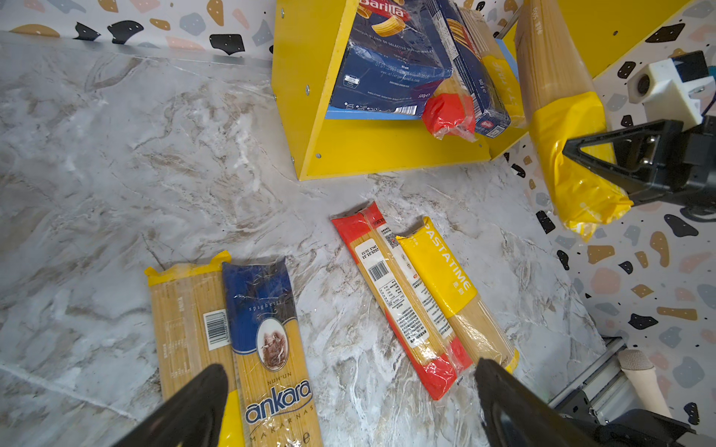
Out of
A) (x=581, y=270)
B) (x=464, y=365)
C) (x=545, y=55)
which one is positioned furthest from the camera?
(x=581, y=270)

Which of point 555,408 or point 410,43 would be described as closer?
point 410,43

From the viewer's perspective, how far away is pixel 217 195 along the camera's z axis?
1.201 ft

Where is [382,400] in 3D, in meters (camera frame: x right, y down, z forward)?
(0.039, 0.212, 0.347)

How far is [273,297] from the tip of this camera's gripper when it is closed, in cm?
24.7

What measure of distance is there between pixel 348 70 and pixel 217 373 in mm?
276

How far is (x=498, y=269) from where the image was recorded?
51.2cm

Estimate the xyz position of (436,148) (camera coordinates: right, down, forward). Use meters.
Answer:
(0.183, -0.180, 0.557)

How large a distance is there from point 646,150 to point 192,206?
53.0 cm

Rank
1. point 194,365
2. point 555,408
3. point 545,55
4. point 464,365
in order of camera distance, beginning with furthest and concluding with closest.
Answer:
point 555,408 > point 464,365 > point 545,55 > point 194,365

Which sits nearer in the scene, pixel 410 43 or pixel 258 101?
pixel 410 43

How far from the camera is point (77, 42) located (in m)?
0.383

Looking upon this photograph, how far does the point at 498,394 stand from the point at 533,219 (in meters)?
0.662

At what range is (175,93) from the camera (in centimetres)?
39.8

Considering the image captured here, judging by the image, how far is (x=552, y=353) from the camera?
0.484 meters

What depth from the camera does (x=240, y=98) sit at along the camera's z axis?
1.434 feet

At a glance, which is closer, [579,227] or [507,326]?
[579,227]

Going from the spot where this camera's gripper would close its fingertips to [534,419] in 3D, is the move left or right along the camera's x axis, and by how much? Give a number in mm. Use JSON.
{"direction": "right", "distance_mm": 48}

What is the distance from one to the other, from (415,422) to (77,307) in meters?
0.430

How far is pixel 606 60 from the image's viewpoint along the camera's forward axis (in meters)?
0.425

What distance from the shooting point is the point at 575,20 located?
0.450m

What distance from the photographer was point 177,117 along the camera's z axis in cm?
38.5

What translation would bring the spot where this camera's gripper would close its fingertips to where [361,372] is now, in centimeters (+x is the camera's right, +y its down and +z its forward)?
(1.1, 12.6, 25.5)

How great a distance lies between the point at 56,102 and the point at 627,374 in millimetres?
1068

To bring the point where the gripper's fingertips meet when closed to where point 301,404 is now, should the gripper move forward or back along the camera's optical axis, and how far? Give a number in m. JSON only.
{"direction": "forward", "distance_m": 0.195}

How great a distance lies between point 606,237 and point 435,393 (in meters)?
0.542

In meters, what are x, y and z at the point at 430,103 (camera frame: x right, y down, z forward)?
(0.105, -0.168, 0.343)
